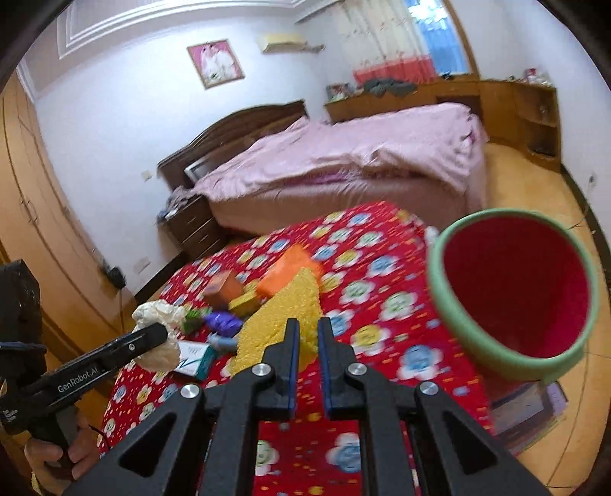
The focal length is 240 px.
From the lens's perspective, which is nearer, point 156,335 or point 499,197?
point 156,335

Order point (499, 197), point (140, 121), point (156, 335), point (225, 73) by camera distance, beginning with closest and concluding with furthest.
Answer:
point (156, 335), point (499, 197), point (140, 121), point (225, 73)

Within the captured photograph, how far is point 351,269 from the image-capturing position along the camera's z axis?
322mm

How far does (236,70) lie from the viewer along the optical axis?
1962 mm

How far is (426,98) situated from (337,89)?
1498 mm

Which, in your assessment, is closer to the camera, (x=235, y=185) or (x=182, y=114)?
(x=235, y=185)

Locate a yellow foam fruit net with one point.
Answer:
(283,317)

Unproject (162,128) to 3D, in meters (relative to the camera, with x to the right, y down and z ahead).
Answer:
(-1.382, -1.314, 1.642)

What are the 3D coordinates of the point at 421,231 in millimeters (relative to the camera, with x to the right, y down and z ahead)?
(253, -75, 468)

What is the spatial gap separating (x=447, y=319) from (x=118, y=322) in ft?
4.525

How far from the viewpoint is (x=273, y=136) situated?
7.496ft

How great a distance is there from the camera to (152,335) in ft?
0.506

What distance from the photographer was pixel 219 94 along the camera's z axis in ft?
6.347

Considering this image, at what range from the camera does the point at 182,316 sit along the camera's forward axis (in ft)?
0.642

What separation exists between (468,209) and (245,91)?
8.899 feet

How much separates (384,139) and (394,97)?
213.6cm

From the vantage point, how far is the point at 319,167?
39.34 inches

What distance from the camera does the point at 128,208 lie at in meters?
1.609
